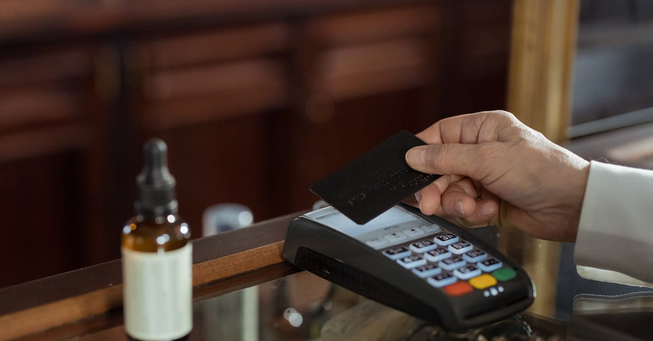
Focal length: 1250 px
Say the depth of the card payment terminal at column 412, row 265. Write numbers in words.
Answer:
seventy-eight centimetres
depth of the black dropper cap at column 155, row 182
Write numbers in words.
Answer:
seventy-one centimetres
the depth at the black credit card at column 375, row 179? Write numbers in words.
Answer:
eighty-four centimetres
At what distance from the camera does the surface at column 429, row 274 appear? Write numbers in words.
Answer:
seventy-seven centimetres
Could you check if the surface at column 404, row 292 is closer to the camera than 40 centimetres? Write 1 for yes and 0 for no.
Answer:
0
Along the viewing direction, how far away is the surface at column 214, row 252? Write numbers in words.
Answer:
eighty-three centimetres
